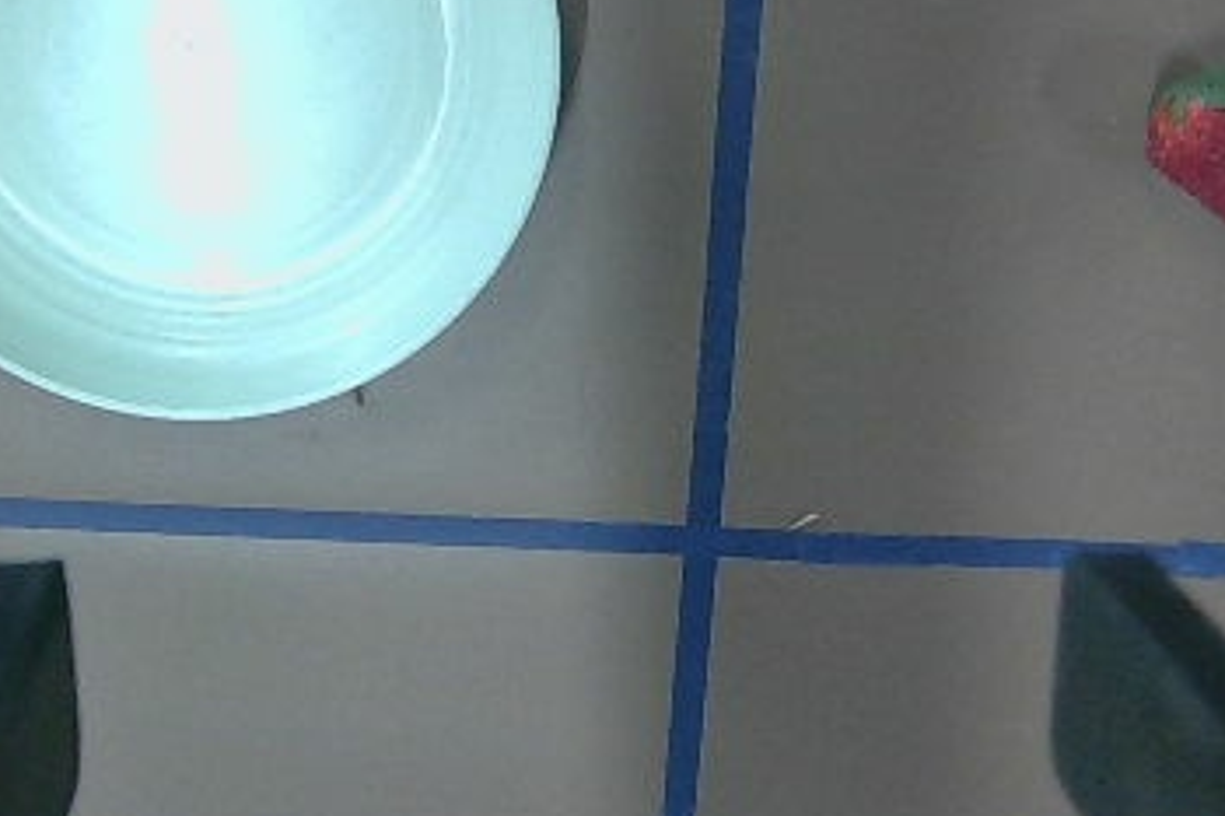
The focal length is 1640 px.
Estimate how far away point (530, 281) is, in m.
0.460
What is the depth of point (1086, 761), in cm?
13.7
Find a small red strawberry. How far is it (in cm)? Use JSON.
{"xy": [1212, 124], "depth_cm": 41.0}
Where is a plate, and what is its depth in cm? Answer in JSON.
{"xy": [180, 1], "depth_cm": 43.4}
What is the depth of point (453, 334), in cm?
46.5
